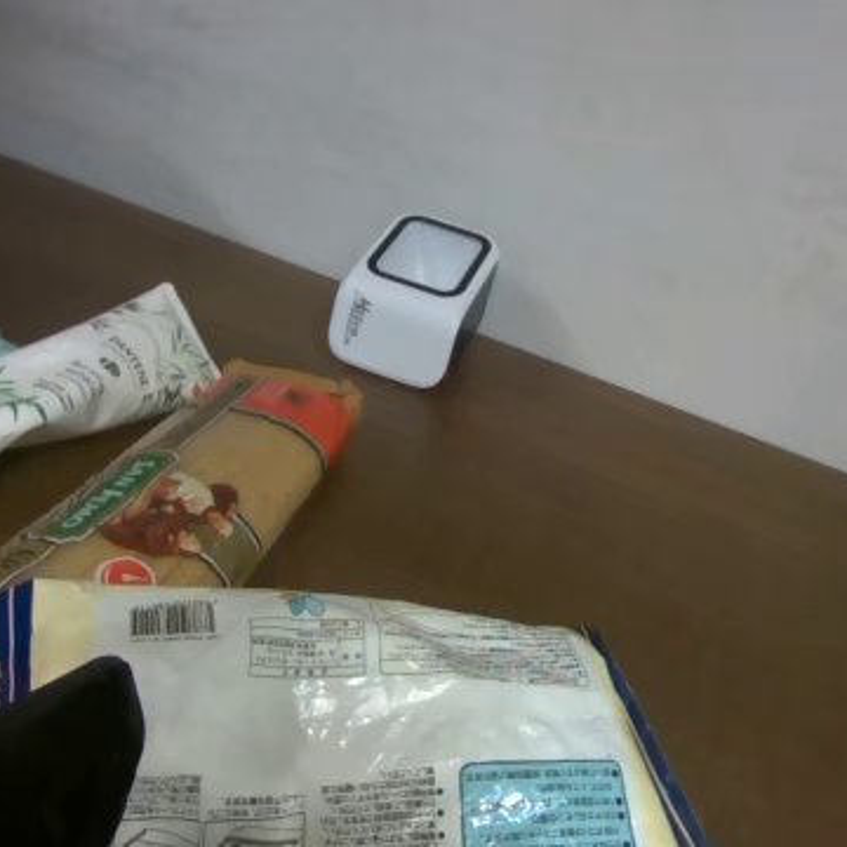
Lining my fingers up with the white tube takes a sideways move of 22.4cm to the left.
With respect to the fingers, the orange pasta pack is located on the left.
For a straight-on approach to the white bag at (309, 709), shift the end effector 6.8cm to the left and 12.1cm down.
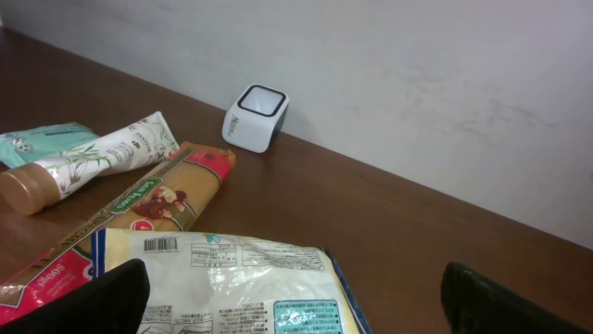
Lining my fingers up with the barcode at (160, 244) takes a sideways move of 11.1cm to the left.
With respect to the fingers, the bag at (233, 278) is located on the left.
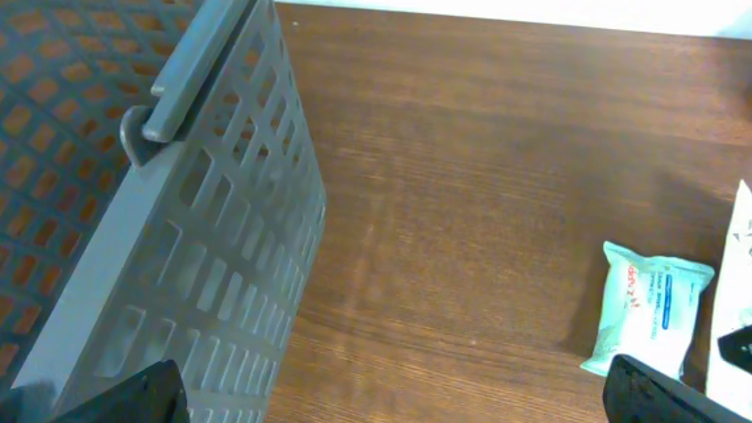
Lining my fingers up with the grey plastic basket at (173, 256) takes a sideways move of 9.6cm to the left.
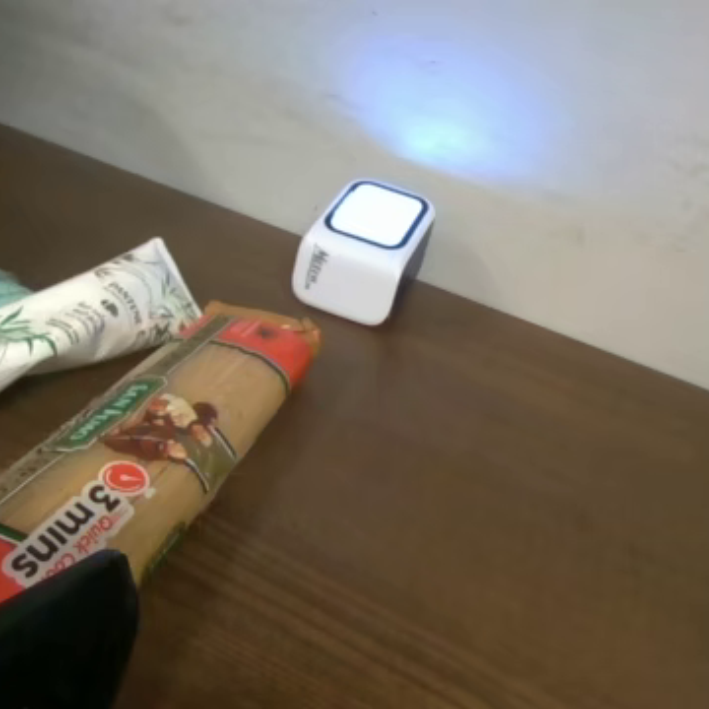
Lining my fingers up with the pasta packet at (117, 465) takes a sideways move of 15.1cm to the left.
